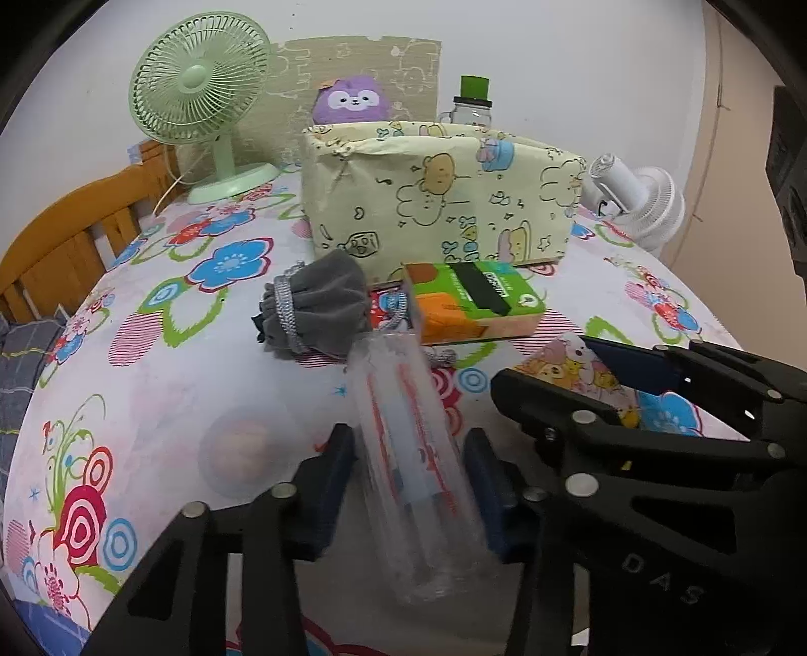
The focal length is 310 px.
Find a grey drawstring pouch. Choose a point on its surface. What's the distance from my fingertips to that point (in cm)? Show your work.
Where the fingertips would meet: pixel (405, 434), depth: about 13.1 cm
Grey drawstring pouch: pixel (315, 306), depth: about 14.2 cm
Forward = object depth - fingertip depth = 14.2 - 13.1 = 1.1 cm
Right of the fingertips: about -4.3 cm
Down from the fingertips: about -5.7 cm
Distance = sqrt(forward^2 + right^2 + down^2) = sqrt(1.1^2 + (-4.3)^2 + (-5.7)^2) = 7.2 cm
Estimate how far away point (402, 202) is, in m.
0.154
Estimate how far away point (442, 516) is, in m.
0.086
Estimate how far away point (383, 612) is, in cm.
8.0
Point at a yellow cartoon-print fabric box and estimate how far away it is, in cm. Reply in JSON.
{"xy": [396, 192], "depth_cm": 14.8}
